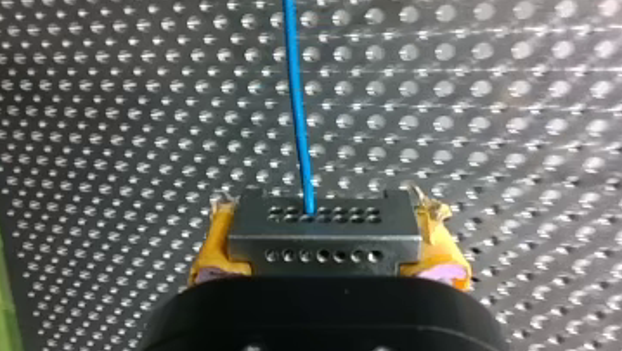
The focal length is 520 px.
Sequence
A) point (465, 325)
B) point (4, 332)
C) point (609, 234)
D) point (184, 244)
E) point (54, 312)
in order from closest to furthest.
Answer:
point (465, 325) < point (609, 234) < point (184, 244) < point (54, 312) < point (4, 332)

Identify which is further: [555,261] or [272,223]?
[555,261]

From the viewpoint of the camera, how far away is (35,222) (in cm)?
45.6

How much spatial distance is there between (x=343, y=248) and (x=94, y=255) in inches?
15.06

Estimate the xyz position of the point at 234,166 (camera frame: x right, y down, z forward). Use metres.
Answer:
(-0.053, -0.006, 0.364)

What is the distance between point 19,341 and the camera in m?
0.516

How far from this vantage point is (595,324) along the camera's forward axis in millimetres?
302

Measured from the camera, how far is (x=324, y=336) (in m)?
0.076

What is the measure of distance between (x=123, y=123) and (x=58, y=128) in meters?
0.064

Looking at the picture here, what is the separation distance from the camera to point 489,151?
29.8 cm

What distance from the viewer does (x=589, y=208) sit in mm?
286

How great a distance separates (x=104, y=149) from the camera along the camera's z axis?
40.3cm

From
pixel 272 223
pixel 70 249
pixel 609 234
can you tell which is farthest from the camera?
pixel 70 249

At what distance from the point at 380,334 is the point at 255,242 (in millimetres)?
46

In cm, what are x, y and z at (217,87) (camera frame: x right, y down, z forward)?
(-6.3, -5.9, 35.1)

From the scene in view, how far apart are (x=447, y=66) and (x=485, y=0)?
0.038 meters

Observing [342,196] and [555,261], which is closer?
[555,261]

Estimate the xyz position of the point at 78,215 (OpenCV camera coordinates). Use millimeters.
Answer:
(-192, 33, 434)

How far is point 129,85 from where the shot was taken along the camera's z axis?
38.1 centimetres

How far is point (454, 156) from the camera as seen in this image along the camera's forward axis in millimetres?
306

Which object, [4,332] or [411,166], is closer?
[411,166]

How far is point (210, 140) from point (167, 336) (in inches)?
11.80

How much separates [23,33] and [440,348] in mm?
422
